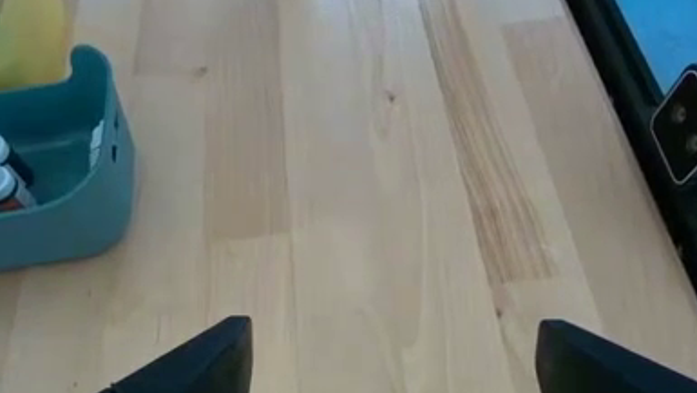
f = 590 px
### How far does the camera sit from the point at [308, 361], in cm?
26.4cm

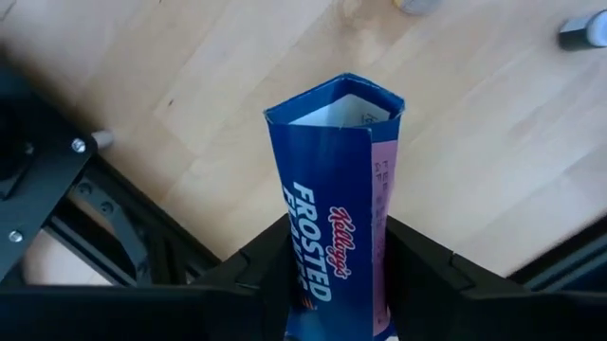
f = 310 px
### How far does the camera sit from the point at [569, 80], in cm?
18.9cm

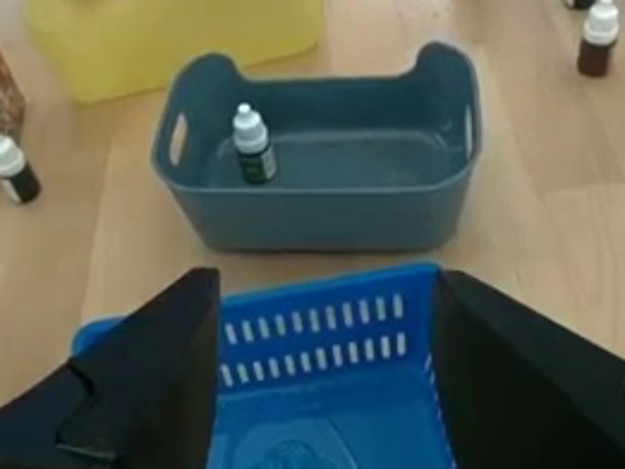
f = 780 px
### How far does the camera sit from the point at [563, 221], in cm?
39.5cm

